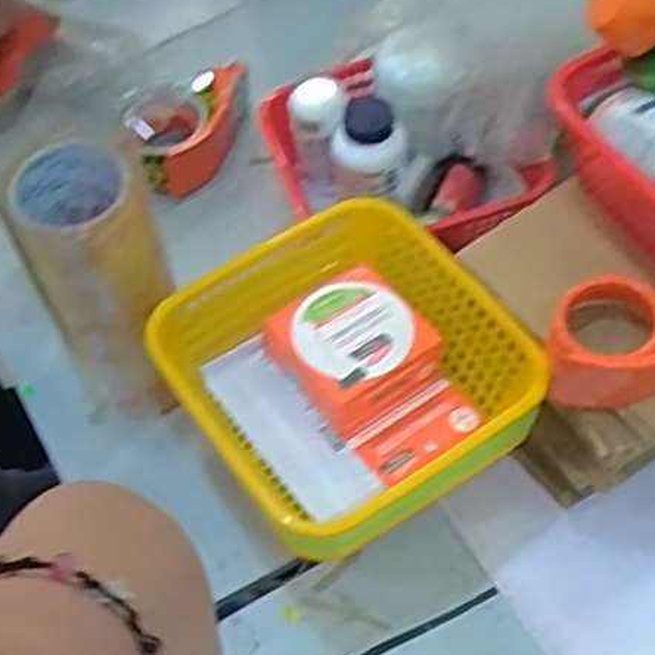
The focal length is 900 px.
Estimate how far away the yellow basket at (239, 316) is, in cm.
66.9
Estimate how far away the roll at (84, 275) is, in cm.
71.4
